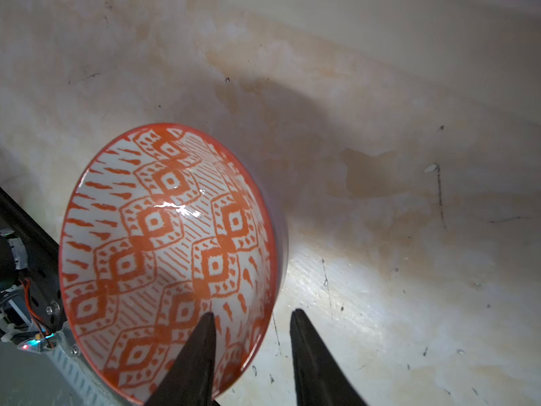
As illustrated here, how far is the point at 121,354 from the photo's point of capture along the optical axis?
4.75 inches

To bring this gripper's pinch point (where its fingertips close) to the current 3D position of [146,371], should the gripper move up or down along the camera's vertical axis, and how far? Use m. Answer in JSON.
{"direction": "down", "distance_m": 0.037}

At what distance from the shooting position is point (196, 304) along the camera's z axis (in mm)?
155

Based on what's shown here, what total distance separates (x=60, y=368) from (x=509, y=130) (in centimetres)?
45.6

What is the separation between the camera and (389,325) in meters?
0.154

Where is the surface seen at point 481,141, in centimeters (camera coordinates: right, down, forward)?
(11.2, -3.1, 12.9)

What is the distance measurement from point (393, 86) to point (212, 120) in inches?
4.85

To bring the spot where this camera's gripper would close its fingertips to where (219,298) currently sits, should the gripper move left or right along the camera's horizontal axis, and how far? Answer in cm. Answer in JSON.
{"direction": "left", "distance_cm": 2.7}

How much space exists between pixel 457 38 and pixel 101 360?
242 mm

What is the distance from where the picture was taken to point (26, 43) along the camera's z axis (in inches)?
8.90

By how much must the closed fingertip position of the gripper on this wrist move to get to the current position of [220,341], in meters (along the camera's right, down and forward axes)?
(-0.020, 0.026, 0.033)

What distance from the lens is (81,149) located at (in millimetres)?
218

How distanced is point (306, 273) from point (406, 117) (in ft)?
0.367

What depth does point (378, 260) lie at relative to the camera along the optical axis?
15.1 centimetres

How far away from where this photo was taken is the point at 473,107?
0.421 ft

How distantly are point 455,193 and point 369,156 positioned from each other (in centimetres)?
4.8

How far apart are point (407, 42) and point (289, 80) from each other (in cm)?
6.8

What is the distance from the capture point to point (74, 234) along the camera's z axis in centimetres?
12.3

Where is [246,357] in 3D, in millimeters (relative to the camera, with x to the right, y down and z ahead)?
(-10, 58, 94)

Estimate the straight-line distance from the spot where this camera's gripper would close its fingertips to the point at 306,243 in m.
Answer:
0.078

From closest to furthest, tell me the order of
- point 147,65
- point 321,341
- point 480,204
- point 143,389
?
point 321,341 → point 143,389 → point 480,204 → point 147,65

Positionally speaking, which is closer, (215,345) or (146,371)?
(215,345)

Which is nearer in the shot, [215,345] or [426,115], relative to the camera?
[215,345]

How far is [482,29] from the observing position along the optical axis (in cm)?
12.1

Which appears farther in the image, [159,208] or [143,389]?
[159,208]

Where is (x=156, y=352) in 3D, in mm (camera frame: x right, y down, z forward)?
(-65, 79, 128)

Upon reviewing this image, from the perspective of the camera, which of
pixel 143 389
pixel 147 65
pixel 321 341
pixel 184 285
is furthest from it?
pixel 147 65
